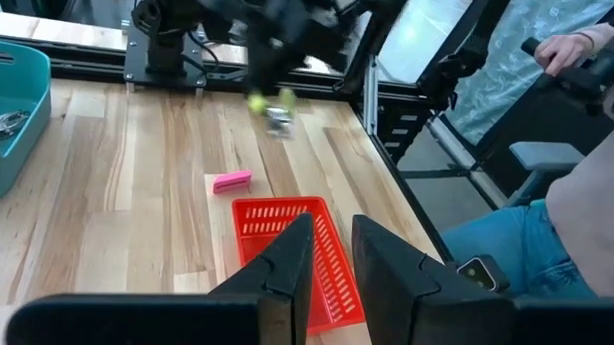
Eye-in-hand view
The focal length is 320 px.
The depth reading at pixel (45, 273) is 12 inches.
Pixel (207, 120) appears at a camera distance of 21 inches.
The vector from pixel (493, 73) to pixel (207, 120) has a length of 94 inches.
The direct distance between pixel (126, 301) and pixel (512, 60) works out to 105 inches.
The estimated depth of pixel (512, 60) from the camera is 86 inches.
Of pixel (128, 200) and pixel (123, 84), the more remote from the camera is pixel (123, 84).
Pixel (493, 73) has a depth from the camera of 90 inches.
